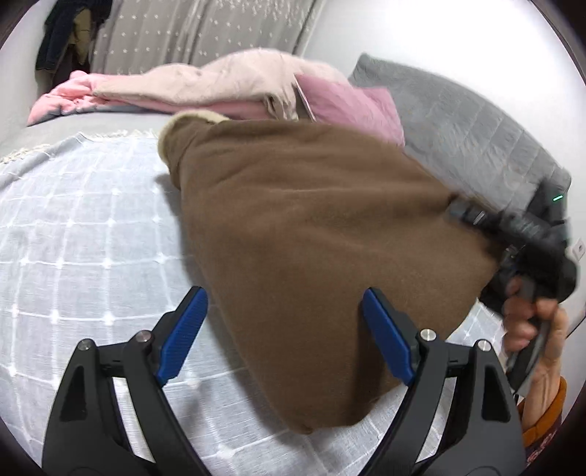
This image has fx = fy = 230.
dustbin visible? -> nope
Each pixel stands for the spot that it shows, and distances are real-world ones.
How much is the distance from the spot at pixel (425, 270) to the spot at pixel (368, 289)? A rough figure will do. -> 52 millimetres
How far is the spot at pixel (403, 108) beyond the spot at pixel (389, 307) as seen from the camera? A rough figure will do. -> 946 millimetres
